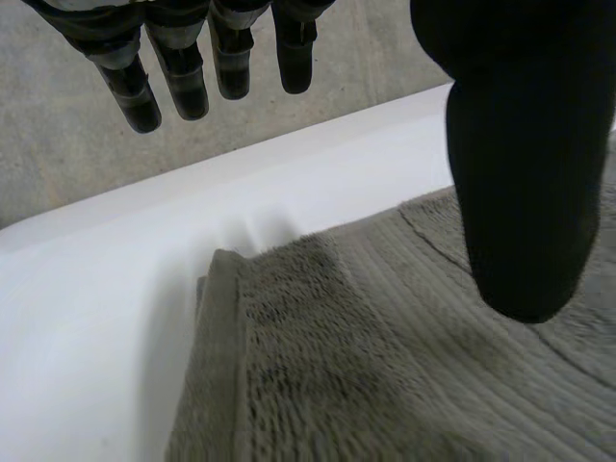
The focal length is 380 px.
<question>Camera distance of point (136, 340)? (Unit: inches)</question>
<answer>7.4 inches</answer>
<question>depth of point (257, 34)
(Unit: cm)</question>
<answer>50.4 centimeters</answer>
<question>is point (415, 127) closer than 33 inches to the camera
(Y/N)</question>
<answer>Y</answer>
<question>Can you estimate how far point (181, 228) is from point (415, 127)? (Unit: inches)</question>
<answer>10.6 inches</answer>
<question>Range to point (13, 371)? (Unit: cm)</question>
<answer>19.2 centimeters</answer>
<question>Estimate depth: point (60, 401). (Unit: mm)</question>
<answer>162 millimeters</answer>
